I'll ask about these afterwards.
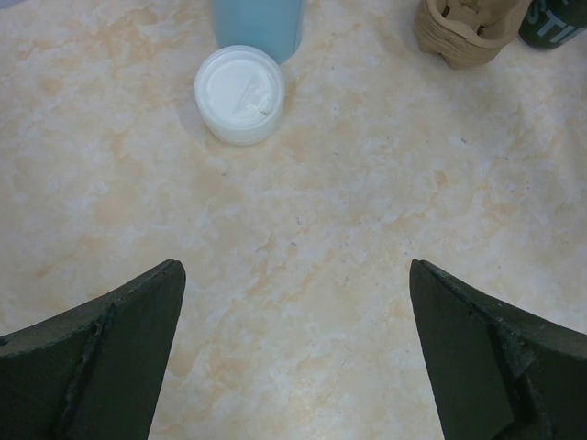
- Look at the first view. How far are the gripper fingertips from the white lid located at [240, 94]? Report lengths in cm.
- 31.1 centimetres.
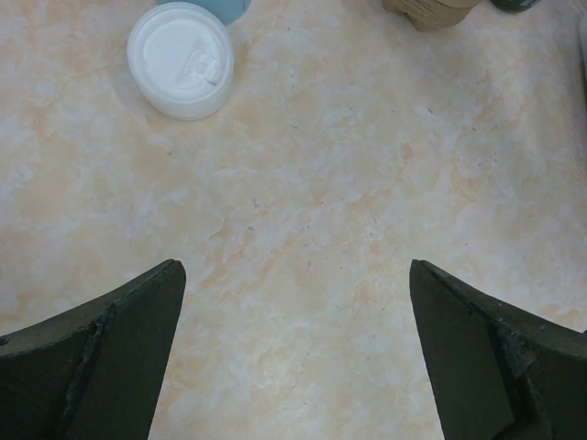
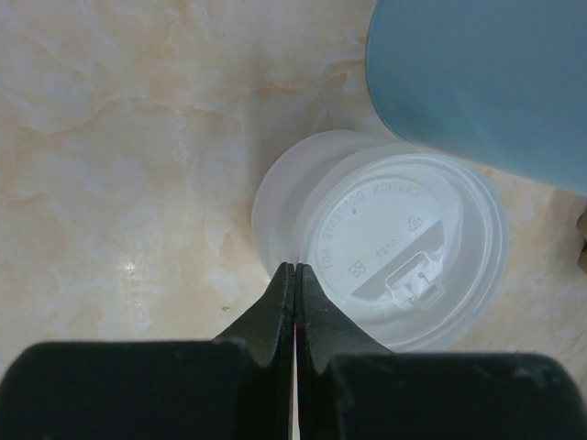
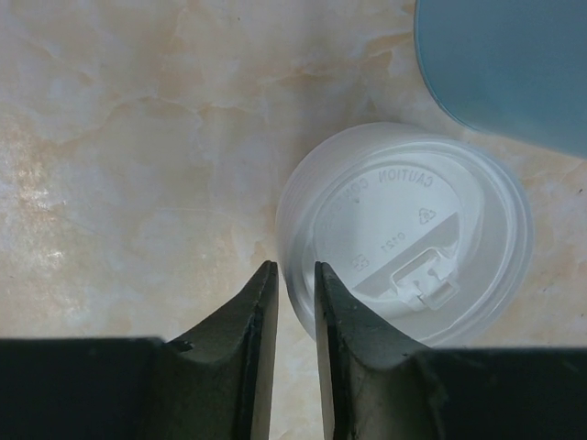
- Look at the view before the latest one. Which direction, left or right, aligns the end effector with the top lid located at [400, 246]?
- Right.
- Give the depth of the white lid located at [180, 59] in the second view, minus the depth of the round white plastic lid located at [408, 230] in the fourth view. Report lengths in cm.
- 20.5 centimetres.
